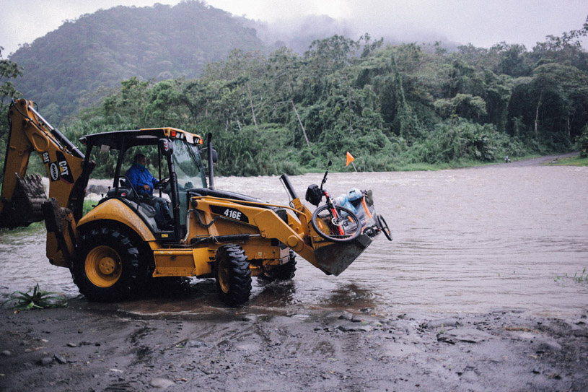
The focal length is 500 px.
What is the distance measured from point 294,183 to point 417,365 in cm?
2316

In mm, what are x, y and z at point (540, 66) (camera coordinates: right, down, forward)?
(25583, -13504, 51500)

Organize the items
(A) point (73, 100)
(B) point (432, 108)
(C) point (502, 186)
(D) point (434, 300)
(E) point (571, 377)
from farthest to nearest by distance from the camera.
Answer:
(A) point (73, 100), (B) point (432, 108), (C) point (502, 186), (D) point (434, 300), (E) point (571, 377)

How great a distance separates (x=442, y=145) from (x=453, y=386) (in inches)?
1528

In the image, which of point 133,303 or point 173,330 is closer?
point 173,330

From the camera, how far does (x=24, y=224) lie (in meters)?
7.06

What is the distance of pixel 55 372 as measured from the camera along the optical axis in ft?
12.6

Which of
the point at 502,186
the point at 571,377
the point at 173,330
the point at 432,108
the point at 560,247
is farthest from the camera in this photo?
the point at 432,108

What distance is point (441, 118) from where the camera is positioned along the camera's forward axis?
1907 inches

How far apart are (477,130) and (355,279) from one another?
3914 centimetres

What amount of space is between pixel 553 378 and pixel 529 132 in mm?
52976

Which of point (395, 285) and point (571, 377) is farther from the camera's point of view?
point (395, 285)

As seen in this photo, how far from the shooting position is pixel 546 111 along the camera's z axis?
51.8 m

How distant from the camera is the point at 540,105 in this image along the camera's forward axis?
5141 centimetres

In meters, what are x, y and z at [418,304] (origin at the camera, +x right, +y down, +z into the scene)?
(1.52, 1.32, 6.05)

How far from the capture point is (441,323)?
16.3 feet

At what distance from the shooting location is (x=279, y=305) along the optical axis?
6.22m

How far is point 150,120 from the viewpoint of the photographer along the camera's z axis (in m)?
35.8

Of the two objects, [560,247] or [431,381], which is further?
[560,247]

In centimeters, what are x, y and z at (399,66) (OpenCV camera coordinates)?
(1046, -1283, 4919)

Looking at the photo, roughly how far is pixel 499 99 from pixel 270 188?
1431 inches

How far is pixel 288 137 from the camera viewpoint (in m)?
43.9

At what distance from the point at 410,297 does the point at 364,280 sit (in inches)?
45.6
